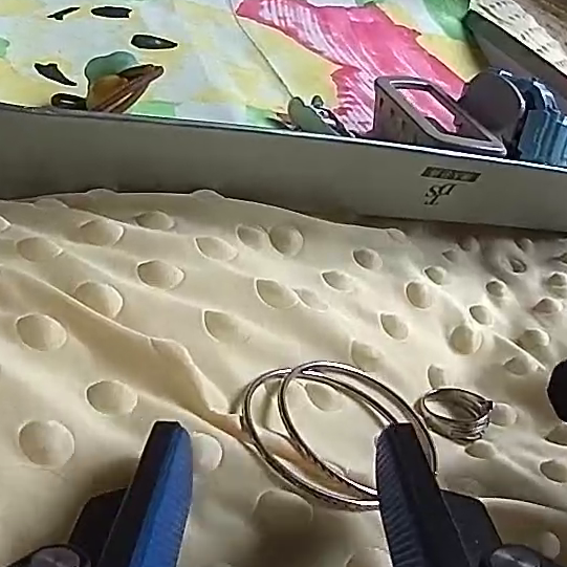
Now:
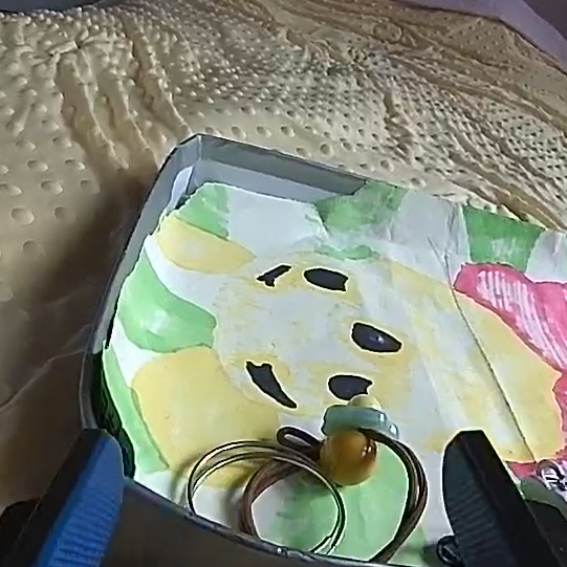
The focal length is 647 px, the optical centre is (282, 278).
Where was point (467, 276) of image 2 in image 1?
[250, 5]
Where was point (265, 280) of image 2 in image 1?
[55, 17]
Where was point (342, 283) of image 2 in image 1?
[126, 13]
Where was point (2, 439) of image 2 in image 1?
out of view
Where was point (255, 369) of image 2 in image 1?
[41, 67]
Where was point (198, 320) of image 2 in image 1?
out of view
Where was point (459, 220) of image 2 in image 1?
out of view
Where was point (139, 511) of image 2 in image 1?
out of view
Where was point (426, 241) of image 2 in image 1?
out of view
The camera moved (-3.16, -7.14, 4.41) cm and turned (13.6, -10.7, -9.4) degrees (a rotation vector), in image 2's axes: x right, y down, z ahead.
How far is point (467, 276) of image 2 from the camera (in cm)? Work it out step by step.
Same point in image 1: (250, 5)
Lens distortion: too large to triangulate
Depth by eye ≈ 35.8 cm
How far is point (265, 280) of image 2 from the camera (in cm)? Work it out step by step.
Same point in image 1: (55, 17)
Lens distortion: too large to triangulate
Depth by eye ≈ 29.1 cm
